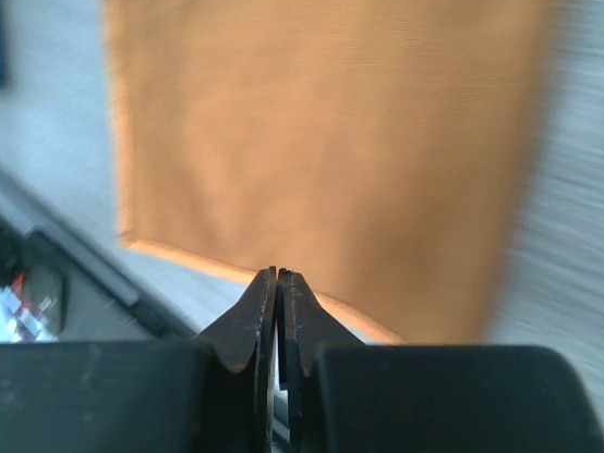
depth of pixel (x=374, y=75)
17.1 centimetres

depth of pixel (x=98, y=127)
29.2 centimetres

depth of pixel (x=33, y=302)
41.5 centimetres

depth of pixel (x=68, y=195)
34.1 centimetres

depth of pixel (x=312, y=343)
8.3 centimetres

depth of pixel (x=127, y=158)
28.1 centimetres

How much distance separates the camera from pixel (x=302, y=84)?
19.0 centimetres

